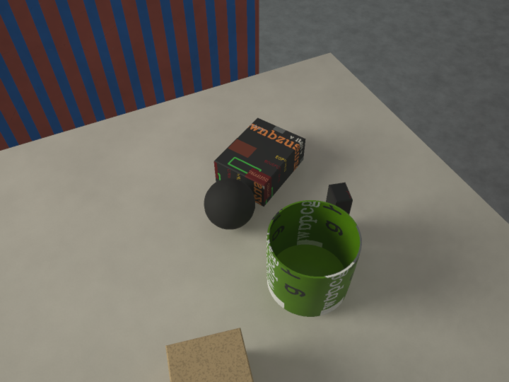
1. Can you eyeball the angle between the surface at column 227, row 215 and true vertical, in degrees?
25
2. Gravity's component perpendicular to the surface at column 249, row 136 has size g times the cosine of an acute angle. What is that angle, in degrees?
0
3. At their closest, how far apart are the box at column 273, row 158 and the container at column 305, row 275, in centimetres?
4.3
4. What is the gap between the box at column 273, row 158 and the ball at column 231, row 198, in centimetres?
0.5
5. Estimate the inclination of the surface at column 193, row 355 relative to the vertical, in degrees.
90
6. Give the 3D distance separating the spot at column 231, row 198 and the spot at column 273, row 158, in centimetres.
6.1
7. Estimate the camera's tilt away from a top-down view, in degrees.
40
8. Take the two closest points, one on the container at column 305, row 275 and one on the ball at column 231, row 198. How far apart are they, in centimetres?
3.0
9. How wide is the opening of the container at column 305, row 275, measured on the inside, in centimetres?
5.8
